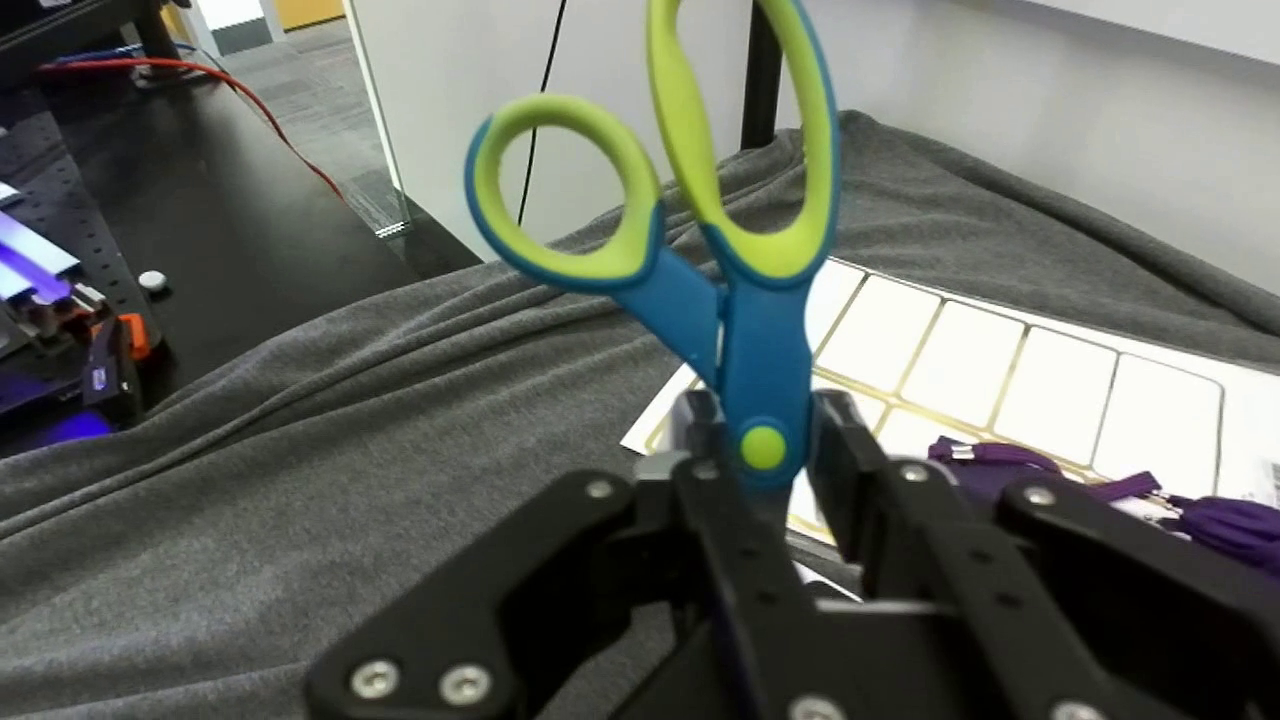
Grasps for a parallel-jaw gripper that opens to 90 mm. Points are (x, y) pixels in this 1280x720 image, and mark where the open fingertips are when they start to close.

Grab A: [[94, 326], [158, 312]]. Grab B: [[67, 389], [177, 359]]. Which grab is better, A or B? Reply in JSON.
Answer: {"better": "B", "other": "off_balance"}

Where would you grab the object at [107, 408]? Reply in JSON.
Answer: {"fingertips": [[75, 397], [162, 365]]}

